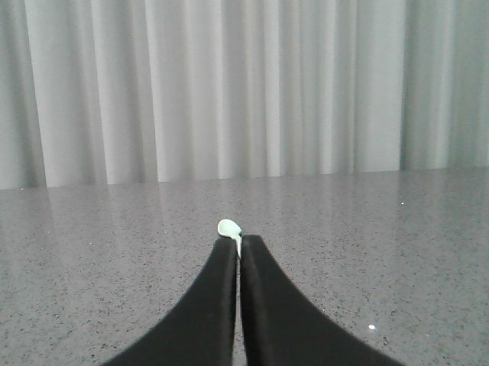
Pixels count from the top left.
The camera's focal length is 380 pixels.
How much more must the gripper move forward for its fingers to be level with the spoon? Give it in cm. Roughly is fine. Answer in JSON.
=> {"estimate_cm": 36}
